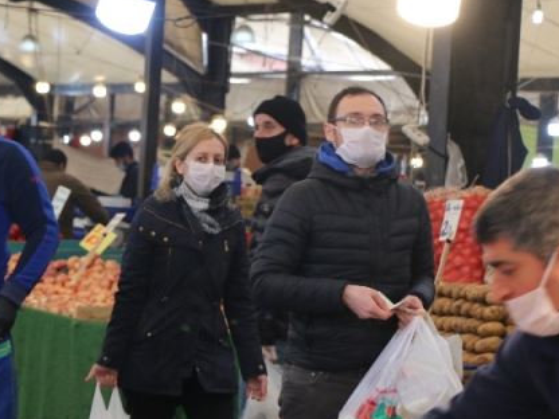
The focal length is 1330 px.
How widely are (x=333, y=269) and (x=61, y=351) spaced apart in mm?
3679

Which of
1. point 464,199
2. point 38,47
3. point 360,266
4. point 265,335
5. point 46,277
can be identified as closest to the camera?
point 360,266

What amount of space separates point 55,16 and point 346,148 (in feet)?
71.0

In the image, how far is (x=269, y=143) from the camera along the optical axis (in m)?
5.81

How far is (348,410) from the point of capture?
4719 millimetres

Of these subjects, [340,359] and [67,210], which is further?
[67,210]

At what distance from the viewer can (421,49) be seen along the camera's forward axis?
21.7 meters

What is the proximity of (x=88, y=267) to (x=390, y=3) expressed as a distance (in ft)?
36.9

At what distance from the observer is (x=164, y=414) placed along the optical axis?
547 cm

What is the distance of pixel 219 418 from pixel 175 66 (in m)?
19.5

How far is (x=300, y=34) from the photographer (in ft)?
80.0

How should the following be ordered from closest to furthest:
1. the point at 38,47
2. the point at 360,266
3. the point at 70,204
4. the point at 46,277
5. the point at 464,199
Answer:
the point at 360,266, the point at 464,199, the point at 46,277, the point at 70,204, the point at 38,47

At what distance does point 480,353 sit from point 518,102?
6.86 ft

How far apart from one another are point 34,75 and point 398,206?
26.5 metres

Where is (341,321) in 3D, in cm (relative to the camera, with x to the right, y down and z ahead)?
(22, 40, 480)

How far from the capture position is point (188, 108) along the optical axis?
2782 centimetres

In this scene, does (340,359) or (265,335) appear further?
(265,335)

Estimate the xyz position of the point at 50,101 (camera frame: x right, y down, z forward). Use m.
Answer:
(-5.56, -2.63, 32.06)

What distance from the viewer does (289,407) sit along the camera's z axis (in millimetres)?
4894

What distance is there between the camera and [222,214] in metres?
5.60

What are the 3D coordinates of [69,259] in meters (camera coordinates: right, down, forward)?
(-1.53, 0.37, 9.62)

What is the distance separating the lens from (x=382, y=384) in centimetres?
470

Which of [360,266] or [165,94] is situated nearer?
[360,266]
